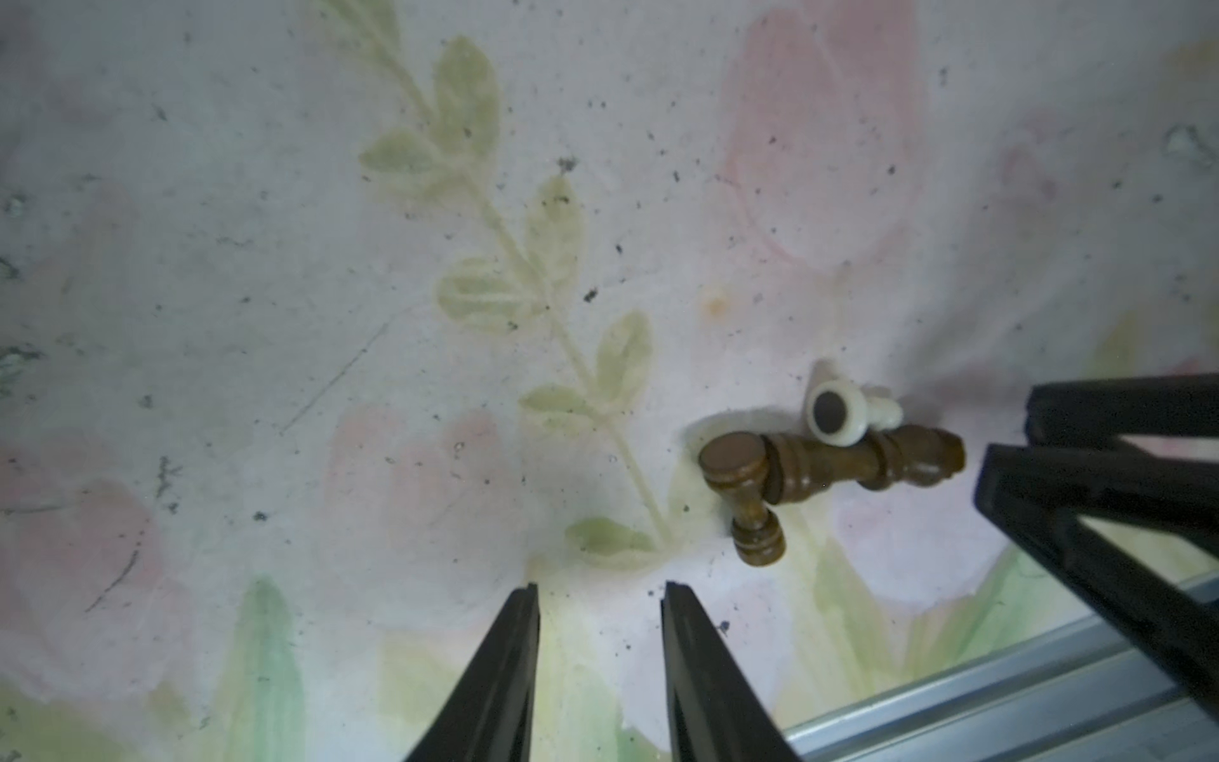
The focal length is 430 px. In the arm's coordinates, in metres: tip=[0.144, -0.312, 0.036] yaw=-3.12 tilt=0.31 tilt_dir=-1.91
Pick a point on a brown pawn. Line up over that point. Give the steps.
Brown pawn: pixel (759, 469)
Going straight down, the gripper lands at: (592, 544)
Error right in the picture: about 0.040 m
Error up in the picture: about 0.026 m
Picture right, in the arm's axes = (cos(yaw), sin(yaw)) = (cos(-3.12), sin(-3.12)) = (-1.000, -0.022)
Picture up, in the arm's axes = (-sin(yaw), cos(yaw)) = (0.022, -1.000)
Move = error right * picture right + error up * picture up = 0.040 * (-1.000, -0.022) + 0.026 * (0.022, -1.000) = (-0.039, -0.027) m
New position = tip + move = (0.144, -0.312) + (-0.039, -0.027) = (0.105, -0.339) m
Length of the move = sqrt((-0.039)^2 + (-0.027)^2) = 0.047 m
Lined up to begin with (within 0.02 m)? 0.047 >= 0.02, so no
